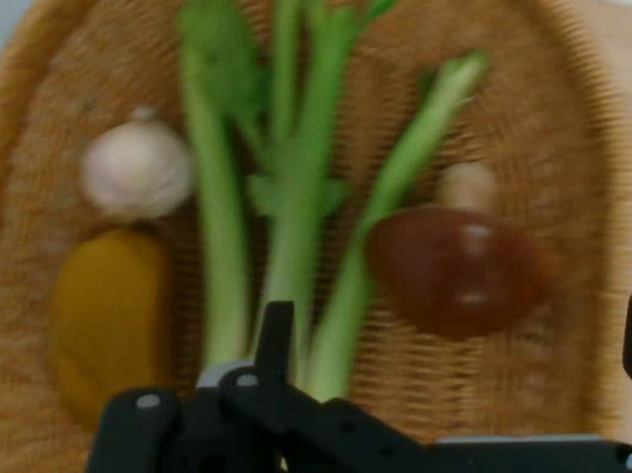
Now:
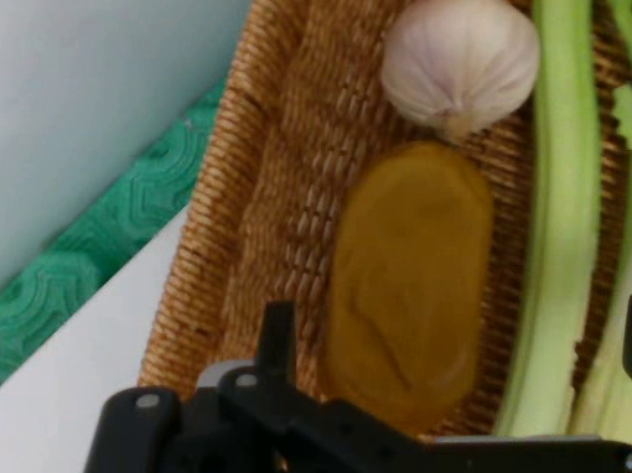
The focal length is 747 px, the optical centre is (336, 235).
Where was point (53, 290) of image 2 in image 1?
out of view
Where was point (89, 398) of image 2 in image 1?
out of view
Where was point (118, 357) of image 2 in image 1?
out of view
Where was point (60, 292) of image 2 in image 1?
out of view
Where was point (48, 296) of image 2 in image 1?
out of view
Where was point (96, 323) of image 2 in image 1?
out of view
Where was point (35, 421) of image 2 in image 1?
out of view
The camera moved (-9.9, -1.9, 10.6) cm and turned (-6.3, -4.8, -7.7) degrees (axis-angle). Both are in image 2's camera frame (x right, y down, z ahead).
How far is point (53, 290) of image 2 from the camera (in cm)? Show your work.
In image 1: out of view, so can't triangulate
Estimated depth ~ 53.0 cm
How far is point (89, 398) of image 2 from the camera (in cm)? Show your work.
In image 1: out of view, so can't triangulate
Estimated depth ~ 29.3 cm
